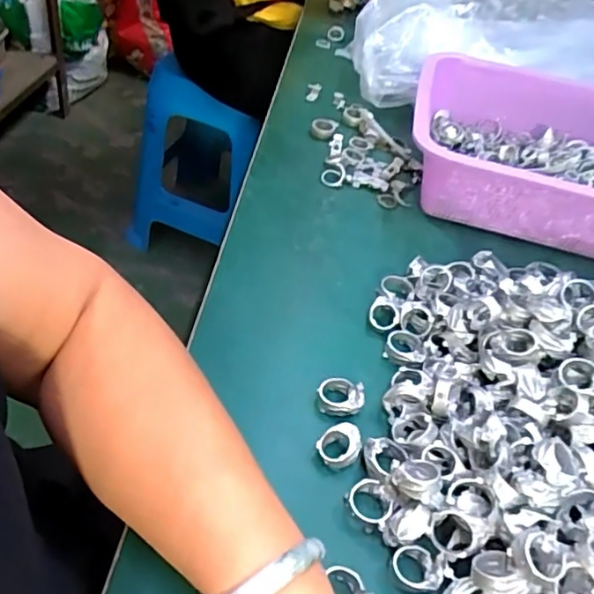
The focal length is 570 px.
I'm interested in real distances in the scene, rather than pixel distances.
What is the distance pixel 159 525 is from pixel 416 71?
55.1 centimetres

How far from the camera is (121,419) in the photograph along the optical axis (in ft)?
0.894

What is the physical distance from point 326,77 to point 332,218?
0.283 metres

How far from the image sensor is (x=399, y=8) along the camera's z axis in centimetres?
70.0

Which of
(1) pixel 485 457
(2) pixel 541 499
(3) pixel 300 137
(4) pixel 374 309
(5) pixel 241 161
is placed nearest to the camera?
(2) pixel 541 499

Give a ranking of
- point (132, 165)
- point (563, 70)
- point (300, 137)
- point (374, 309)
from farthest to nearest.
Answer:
1. point (132, 165)
2. point (563, 70)
3. point (300, 137)
4. point (374, 309)

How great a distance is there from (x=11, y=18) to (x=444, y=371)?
5.753 ft

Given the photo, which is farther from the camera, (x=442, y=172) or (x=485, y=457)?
(x=442, y=172)

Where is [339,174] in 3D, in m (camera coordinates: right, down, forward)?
(0.041, -0.119, 0.559)

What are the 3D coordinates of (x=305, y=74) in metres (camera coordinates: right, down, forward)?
(0.009, -0.277, 0.718)

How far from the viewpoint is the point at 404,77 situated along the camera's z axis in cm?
64.0

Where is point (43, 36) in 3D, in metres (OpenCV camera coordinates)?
(-0.764, -0.784, 1.668)

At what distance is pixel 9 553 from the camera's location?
20.5 cm

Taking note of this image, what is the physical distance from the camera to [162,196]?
1.380m

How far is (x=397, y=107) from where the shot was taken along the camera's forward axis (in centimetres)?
67.4

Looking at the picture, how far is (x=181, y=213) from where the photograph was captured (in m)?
1.376

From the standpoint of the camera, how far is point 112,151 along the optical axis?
177.1cm

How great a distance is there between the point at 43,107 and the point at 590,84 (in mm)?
1769

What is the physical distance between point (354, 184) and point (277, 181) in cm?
7.8

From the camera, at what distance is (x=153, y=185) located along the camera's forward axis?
1.374m

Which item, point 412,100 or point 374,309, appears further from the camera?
point 412,100

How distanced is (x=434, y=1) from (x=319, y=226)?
0.362 meters

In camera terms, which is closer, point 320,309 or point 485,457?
point 485,457
